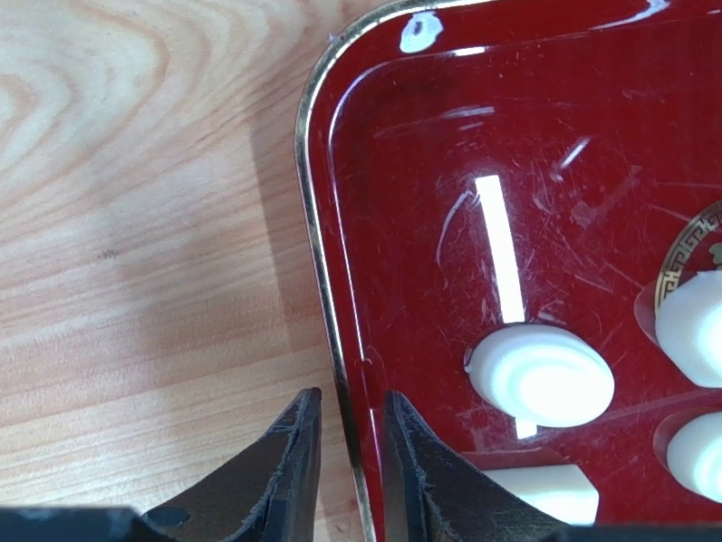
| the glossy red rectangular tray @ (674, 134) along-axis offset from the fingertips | 5.8 centimetres |
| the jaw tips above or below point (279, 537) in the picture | Above |
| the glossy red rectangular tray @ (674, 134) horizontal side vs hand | Right |
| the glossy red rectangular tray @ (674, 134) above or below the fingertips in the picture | Above |
